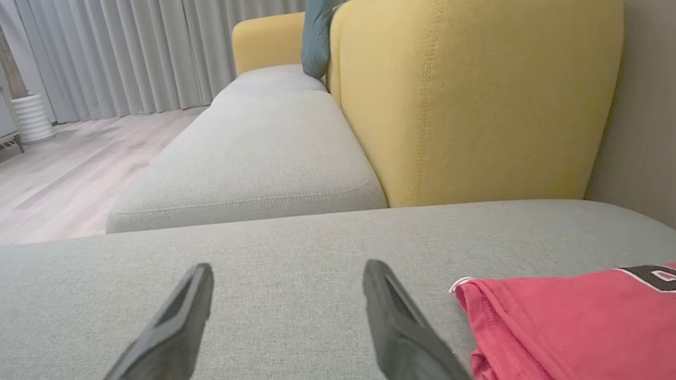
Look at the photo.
Point (664, 153) closer than 100 cm to the lens? True or false? true
What depth would a depth sensor at the camera report for point (97, 178)? Report lengths in cm. Reply in plain English. Point (97, 178) sits about 191.9 cm away.
How far is point (670, 49) from point (47, 28)? Report lengths in cm. Reply in plain English. approx 439.7 cm
